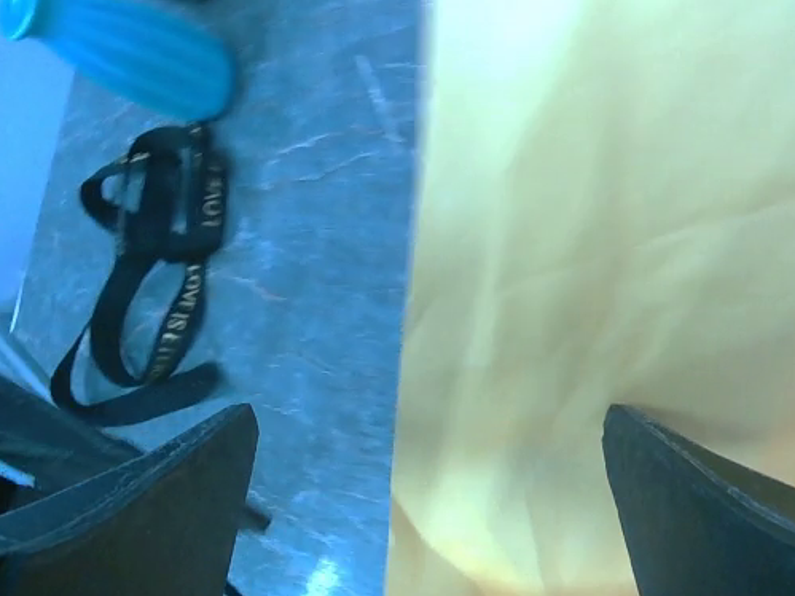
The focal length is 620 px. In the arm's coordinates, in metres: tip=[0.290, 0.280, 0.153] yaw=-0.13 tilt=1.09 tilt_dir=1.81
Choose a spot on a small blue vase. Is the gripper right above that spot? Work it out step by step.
Small blue vase: pixel (133, 48)
Spot straight below the gripper: (618, 409)
Offset right in the picture ≈ -0.251 m
Offset up in the picture ≈ 0.209 m
Picture right, in the arm's axes = (cos(yaw), sin(yaw)) = (cos(-0.13), sin(-0.13)) = (0.992, -0.130)
Picture up, in the arm's axes = (-sin(yaw), cos(yaw)) = (0.130, 0.992)
Move = offset right × picture right + offset up × picture up = -0.251 × (0.992, -0.130) + 0.209 × (0.130, 0.992) = (-0.222, 0.240) m
New position = tip + move = (0.290, 0.280) + (-0.222, 0.240) = (0.068, 0.520) m
Distance to move = √((-0.222)² + 0.240²) = 0.327 m
Lined up (within 0.02 m)? 0.327 ≥ 0.02, so no
